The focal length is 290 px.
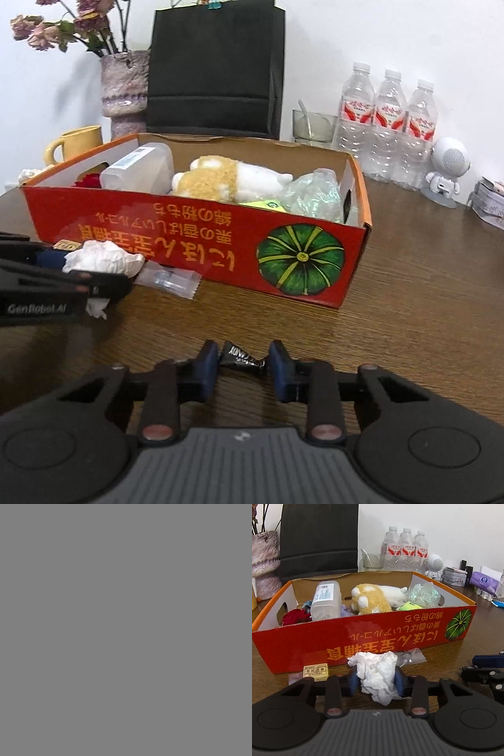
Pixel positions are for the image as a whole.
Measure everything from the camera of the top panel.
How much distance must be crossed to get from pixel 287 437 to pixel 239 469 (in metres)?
0.014

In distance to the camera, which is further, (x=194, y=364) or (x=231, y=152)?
(x=231, y=152)

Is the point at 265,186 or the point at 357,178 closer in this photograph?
the point at 357,178

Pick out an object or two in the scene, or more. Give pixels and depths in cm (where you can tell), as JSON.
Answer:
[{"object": "clear sachet", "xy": [171, 279]}, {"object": "small black candy wrapper", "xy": [241, 359], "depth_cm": 15.2}]

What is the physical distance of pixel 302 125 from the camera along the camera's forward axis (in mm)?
514

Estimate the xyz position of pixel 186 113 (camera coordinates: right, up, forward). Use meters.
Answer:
(-0.121, 0.269, 0.498)

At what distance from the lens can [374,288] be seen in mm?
236

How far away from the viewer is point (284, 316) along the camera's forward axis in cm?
20.2

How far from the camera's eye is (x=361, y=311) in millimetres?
210

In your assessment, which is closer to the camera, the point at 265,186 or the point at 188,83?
the point at 265,186

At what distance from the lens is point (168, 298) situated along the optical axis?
20.9 cm

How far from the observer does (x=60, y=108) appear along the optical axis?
2.263 ft

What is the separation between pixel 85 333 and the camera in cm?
17.4

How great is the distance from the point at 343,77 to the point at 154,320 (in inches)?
21.81

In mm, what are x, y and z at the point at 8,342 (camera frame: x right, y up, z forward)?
(-187, -64, 153)

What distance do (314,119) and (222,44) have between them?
226 millimetres

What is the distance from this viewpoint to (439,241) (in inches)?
13.11

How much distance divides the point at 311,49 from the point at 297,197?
0.410m
